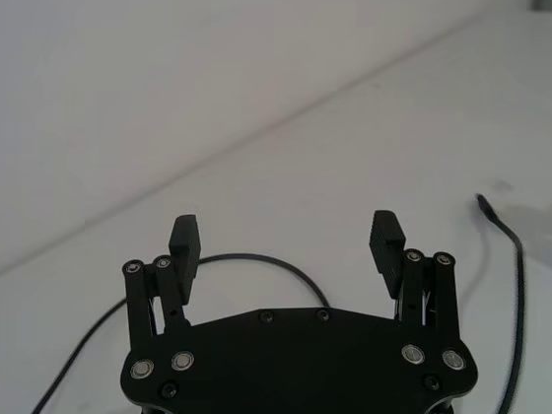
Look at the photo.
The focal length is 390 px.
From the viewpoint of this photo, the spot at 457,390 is 0.095 m away.
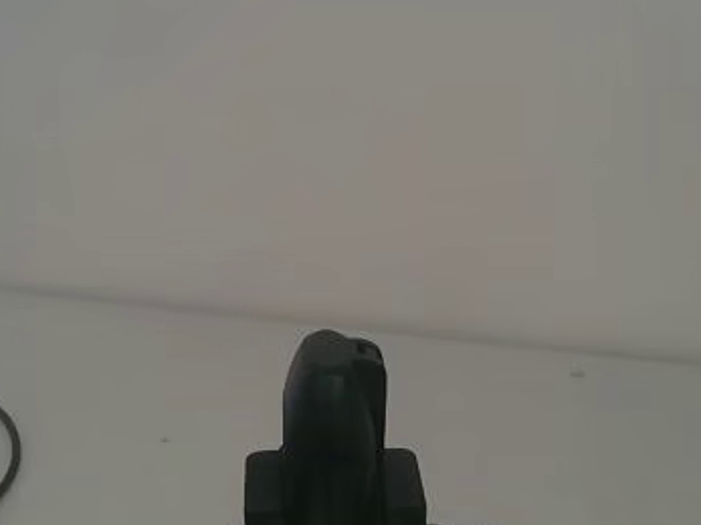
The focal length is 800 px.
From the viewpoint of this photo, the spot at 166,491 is 0.373 m away.
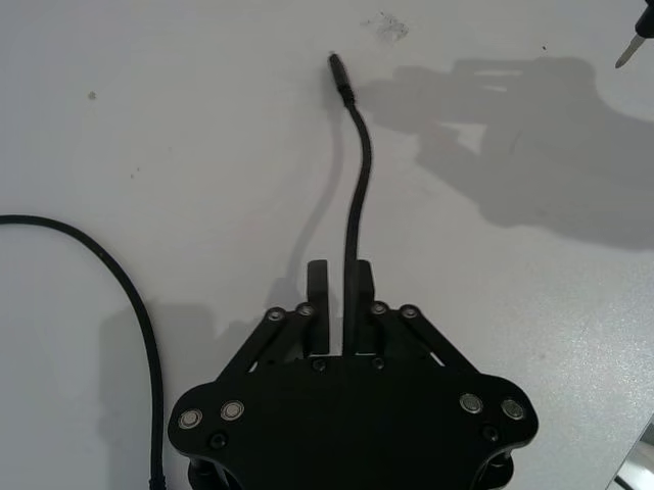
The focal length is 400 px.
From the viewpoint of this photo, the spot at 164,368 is 0.192 m away.
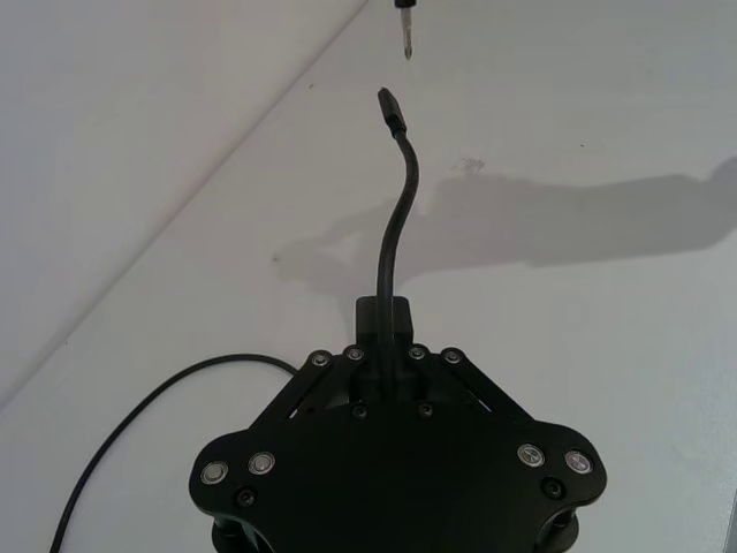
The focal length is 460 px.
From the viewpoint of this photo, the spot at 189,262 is 0.418 m away.
